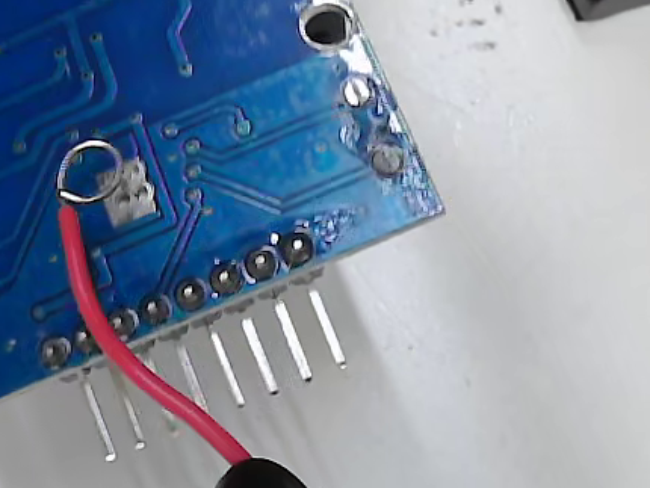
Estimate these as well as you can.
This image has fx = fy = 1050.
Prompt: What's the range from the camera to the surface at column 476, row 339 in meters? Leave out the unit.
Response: 0.213

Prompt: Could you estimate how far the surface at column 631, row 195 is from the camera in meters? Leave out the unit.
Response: 0.218

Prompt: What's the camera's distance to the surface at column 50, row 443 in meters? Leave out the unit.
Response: 0.211

